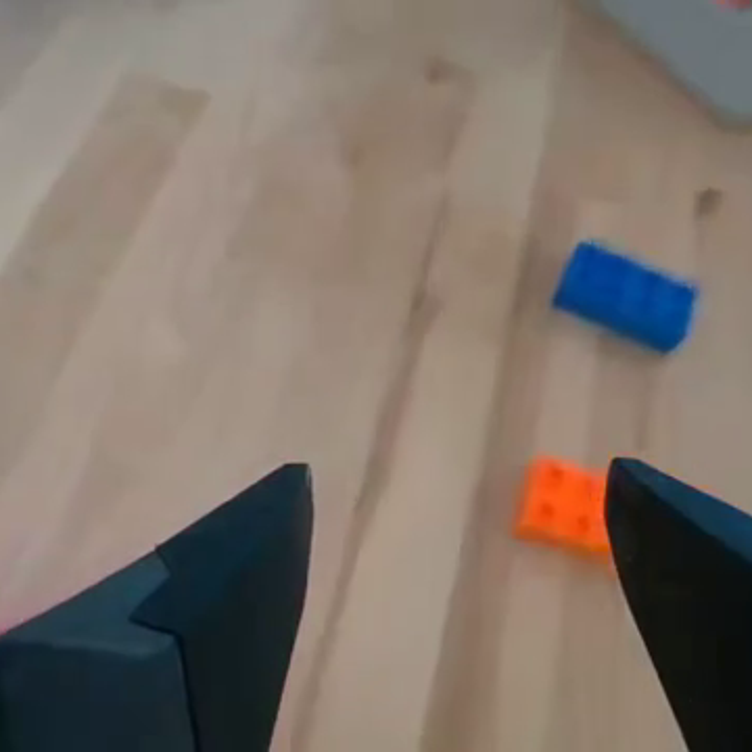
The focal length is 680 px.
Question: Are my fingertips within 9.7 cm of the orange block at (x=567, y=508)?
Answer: no

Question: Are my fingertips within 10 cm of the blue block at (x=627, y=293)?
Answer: no

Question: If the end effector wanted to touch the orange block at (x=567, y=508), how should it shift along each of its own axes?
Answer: 6.0 cm to the right; 8.9 cm down; 14.8 cm forward

